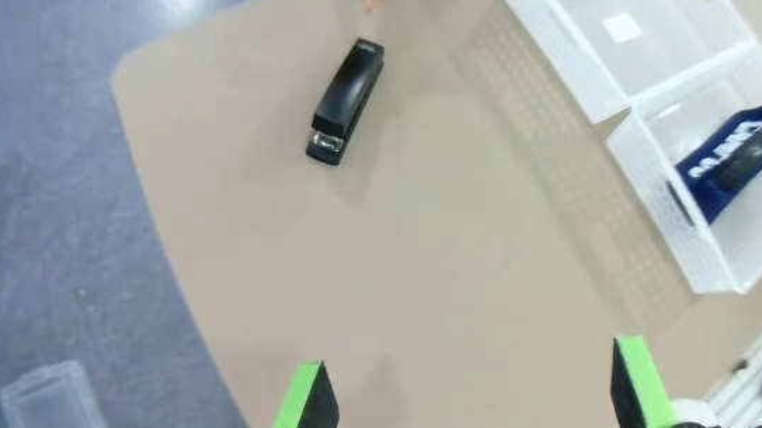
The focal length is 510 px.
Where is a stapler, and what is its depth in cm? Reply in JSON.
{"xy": [350, 100], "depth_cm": 41.1}
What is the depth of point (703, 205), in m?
0.476
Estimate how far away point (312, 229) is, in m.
0.433
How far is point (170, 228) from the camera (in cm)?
40.7
